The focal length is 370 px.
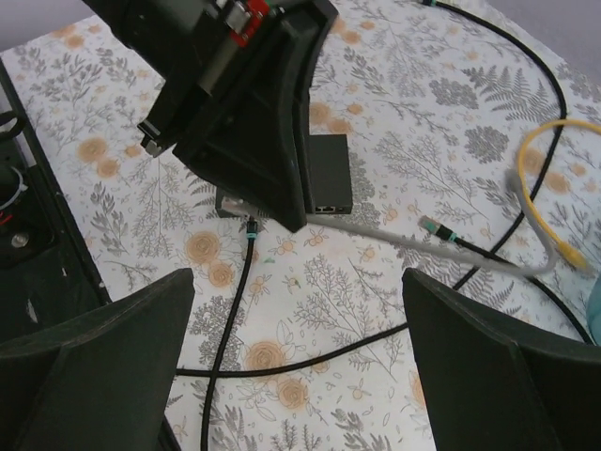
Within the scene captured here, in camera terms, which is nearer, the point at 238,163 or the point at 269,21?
the point at 269,21

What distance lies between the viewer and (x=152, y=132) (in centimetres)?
18.1

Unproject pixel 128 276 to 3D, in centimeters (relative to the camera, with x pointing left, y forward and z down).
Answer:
(19.5, 41.5, 5.3)

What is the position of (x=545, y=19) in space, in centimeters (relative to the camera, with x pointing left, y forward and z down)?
(-37.3, 55.7, -32.1)

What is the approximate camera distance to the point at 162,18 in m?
0.159

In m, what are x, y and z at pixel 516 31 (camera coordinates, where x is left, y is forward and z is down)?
(-0.336, 0.570, -0.310)

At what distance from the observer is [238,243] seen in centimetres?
43.0

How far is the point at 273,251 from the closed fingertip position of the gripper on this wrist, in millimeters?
278

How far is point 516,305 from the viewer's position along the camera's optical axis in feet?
1.300

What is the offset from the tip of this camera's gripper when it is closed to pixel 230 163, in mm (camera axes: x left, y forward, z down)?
(38, 57, -56)

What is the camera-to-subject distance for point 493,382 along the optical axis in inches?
3.08

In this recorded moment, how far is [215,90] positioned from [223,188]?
0.208ft

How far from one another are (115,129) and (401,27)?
45.5cm

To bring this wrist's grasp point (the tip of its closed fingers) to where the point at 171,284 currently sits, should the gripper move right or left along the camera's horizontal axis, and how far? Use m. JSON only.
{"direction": "left", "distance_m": 0.042}

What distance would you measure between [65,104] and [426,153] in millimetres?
507

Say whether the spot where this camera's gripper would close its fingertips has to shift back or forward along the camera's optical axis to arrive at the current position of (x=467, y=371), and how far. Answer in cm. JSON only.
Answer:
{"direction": "back", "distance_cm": 5.9}

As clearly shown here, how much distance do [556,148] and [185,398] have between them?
538 mm

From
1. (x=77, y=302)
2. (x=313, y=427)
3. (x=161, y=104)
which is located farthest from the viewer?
(x=77, y=302)

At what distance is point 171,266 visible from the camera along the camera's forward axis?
42.0cm

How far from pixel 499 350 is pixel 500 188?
43.9 cm

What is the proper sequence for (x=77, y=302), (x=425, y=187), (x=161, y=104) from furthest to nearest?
(x=425, y=187)
(x=77, y=302)
(x=161, y=104)

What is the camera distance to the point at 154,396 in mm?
110

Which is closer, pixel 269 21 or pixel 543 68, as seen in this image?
pixel 269 21

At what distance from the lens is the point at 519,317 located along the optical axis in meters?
0.391

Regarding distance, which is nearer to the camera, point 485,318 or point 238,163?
point 485,318

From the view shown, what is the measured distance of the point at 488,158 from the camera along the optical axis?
0.473m

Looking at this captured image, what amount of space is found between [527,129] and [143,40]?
1.639ft
